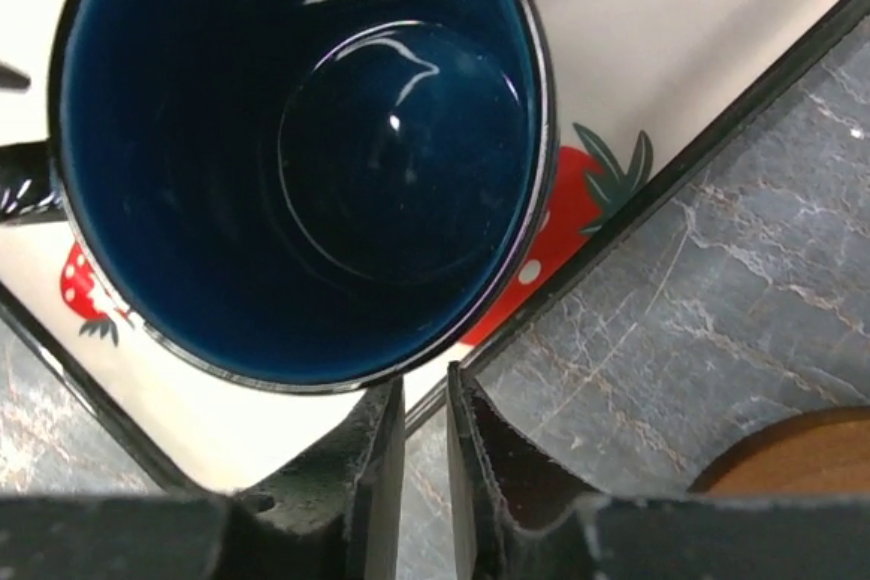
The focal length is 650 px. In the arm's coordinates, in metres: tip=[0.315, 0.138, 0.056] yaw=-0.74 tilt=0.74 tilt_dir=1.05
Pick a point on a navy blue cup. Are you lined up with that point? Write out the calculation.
Navy blue cup: at (292, 163)
Going straight down, the gripper lands at: (454, 343)
Offset right in the image ≈ -0.043 m
Offset up in the image ≈ 0.052 m
Image right, in the arm's axes = (cos(yaw), sin(yaw)) = (cos(-0.74), sin(-0.74)) = (0.738, -0.674)
Image up, in the arm's axes = (-sin(yaw), cos(yaw)) = (0.674, 0.738)
Move = offset right · image right + offset up · image up = -0.043 · (0.738, -0.674) + 0.052 · (0.674, 0.738) = (0.003, 0.067) m
New position = tip + move = (0.315, 0.138) + (0.003, 0.067) = (0.318, 0.205) m
Distance to move = √(0.003² + 0.067²) = 0.067 m
Lined up (within 0.02 m)? 0.067 ≥ 0.02, so no
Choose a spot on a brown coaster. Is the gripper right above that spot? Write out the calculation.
Brown coaster: at (846, 449)
Going straight down, the gripper lands at: (454, 343)
Offset right in the image ≈ 0.106 m
Offset up in the image ≈ -0.024 m
Image right, in the arm's axes = (cos(yaw), sin(yaw)) = (cos(-0.74), sin(-0.74)) = (0.738, -0.674)
Image up, in the arm's axes = (-sin(yaw), cos(yaw)) = (0.674, 0.738)
Move = offset right · image right + offset up · image up = 0.106 · (0.738, -0.674) + (-0.024) · (0.674, 0.738) = (0.062, -0.089) m
New position = tip + move = (0.315, 0.138) + (0.062, -0.089) = (0.377, 0.049) m
Distance to move = √(0.062² + (-0.089)²) = 0.108 m
Lined up (within 0.02 m)? 0.108 ≥ 0.02, so no
